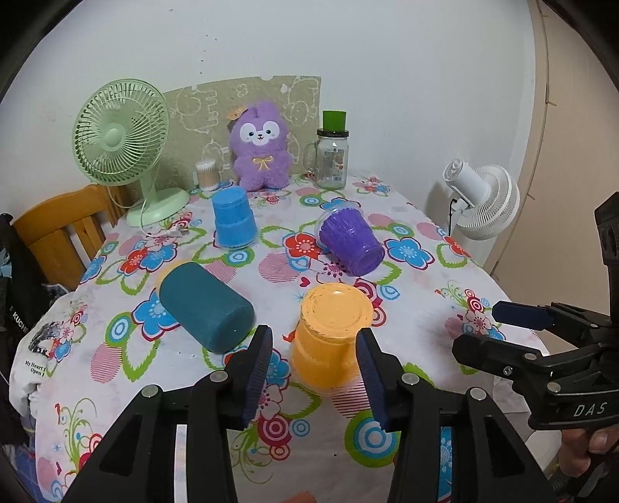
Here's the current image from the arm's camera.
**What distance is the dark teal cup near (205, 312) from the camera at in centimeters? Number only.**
19.9

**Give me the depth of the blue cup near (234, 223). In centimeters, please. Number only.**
32.5

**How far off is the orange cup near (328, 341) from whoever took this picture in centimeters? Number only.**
15.3

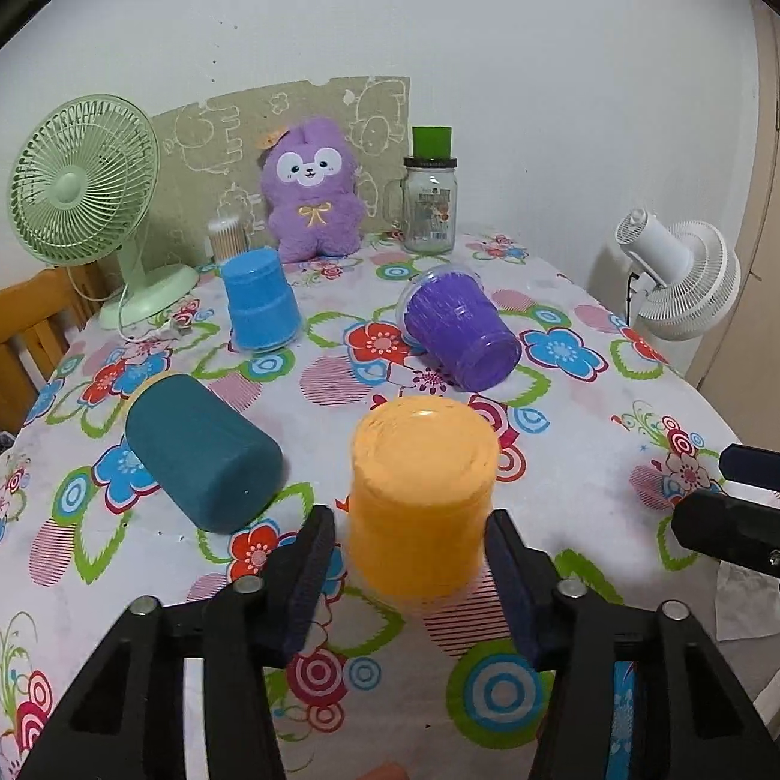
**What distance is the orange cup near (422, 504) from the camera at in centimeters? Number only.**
11.3

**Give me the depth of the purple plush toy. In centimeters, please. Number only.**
41.4

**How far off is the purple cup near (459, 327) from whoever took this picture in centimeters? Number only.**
24.5

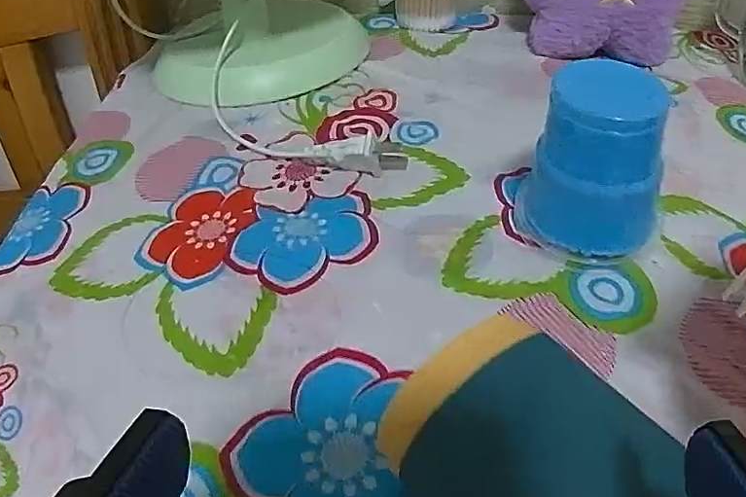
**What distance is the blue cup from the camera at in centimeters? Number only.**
24.8

